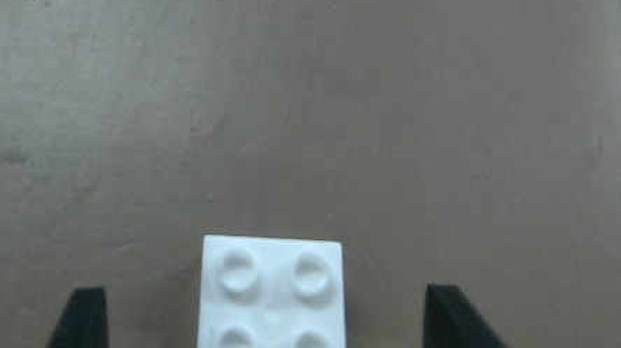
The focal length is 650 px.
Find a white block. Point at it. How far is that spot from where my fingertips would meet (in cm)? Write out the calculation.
Where the fingertips would meet: at (263, 313), depth ≈ 16.0 cm
White block: at (273, 324), depth ≈ 14.0 cm
Forward = object depth − fingertip depth = 14.0 − 16.0 = -2.0 cm
Right of the fingertips ≈ 0.1 cm
Down from the fingertips ≈ -0.5 cm
Total distance = √(forward² + right² + down²) = √((-2.0)² + 0.1² + (-0.5)²) = 2.1 cm
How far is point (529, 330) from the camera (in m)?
0.159
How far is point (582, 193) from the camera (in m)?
0.175
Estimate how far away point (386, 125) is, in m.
0.183
